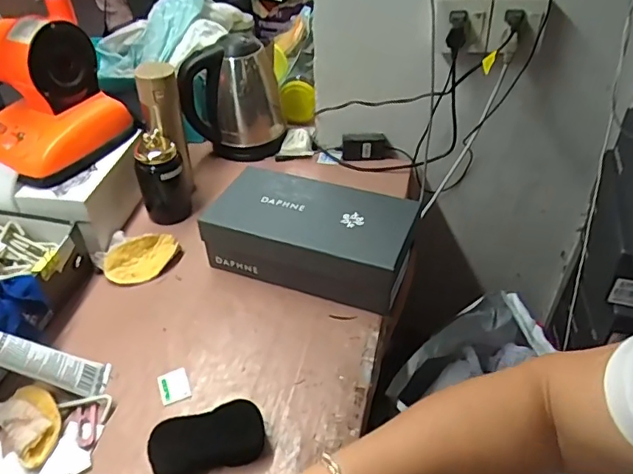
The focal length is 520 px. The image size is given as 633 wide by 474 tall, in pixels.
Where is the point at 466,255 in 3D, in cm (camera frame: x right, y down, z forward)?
(33.6, 4.0, 116.9)

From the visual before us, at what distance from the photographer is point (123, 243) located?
81.0 centimetres

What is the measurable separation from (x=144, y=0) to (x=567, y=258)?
119.2cm

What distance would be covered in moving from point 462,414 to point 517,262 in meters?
0.88

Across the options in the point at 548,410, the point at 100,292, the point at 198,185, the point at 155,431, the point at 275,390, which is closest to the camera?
the point at 548,410

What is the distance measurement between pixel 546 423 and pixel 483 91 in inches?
27.16

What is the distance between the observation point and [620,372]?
0.31m

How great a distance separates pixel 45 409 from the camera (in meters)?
0.61

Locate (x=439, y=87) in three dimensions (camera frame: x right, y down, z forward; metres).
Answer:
(0.228, -0.278, 0.966)

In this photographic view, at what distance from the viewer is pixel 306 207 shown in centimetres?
77.3

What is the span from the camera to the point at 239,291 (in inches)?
30.89

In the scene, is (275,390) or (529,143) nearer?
(275,390)

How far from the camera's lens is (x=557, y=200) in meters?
1.08

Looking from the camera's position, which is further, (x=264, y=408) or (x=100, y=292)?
(x=100, y=292)

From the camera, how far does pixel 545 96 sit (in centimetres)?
100.3

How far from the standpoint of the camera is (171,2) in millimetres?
1040

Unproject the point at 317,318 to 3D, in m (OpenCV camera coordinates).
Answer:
(0.002, 0.116, 0.739)

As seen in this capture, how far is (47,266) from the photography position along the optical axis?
0.70m

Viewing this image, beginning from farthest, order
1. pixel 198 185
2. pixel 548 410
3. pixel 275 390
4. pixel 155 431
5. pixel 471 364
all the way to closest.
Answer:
pixel 198 185
pixel 471 364
pixel 275 390
pixel 155 431
pixel 548 410

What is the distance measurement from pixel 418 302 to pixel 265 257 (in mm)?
579

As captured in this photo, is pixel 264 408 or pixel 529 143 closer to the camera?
pixel 264 408

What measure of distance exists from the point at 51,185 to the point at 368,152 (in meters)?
0.57

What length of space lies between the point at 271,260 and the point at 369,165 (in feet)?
1.19
